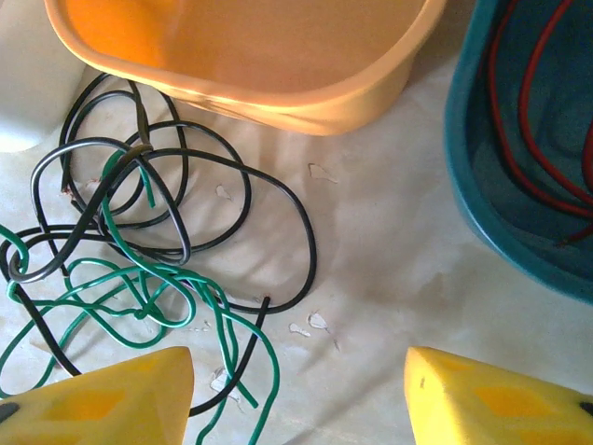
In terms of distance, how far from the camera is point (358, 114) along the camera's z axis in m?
0.156

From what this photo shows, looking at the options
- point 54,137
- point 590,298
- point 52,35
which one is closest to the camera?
point 590,298

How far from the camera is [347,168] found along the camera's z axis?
7.05 inches

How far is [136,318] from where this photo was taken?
0.621ft

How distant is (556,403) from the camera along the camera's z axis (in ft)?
0.208

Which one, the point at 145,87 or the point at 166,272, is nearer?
the point at 166,272

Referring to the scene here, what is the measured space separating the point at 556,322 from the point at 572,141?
0.077m

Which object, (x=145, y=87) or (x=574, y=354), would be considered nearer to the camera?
(x=574, y=354)

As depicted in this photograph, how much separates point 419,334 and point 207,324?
0.340 feet

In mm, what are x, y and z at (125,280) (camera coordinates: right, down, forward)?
(-91, 31, 194)

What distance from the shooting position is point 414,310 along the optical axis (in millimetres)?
164

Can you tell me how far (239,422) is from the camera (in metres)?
0.178

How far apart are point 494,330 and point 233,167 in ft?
0.468

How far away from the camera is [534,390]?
6.8 centimetres

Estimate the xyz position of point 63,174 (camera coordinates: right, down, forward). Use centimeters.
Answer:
(-13.8, -2.8, 21.5)

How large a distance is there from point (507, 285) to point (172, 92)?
0.162m

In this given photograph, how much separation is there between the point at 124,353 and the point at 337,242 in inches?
5.16

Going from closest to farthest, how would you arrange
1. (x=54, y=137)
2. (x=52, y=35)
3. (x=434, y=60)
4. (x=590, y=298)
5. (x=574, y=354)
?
(x=590, y=298)
(x=574, y=354)
(x=434, y=60)
(x=52, y=35)
(x=54, y=137)

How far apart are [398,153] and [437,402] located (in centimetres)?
12.3

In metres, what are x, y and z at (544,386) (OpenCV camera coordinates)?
(0.048, 0.032, 0.070)

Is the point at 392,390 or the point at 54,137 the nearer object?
the point at 392,390

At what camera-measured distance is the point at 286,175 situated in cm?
18.6

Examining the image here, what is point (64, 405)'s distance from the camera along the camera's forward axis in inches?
2.59
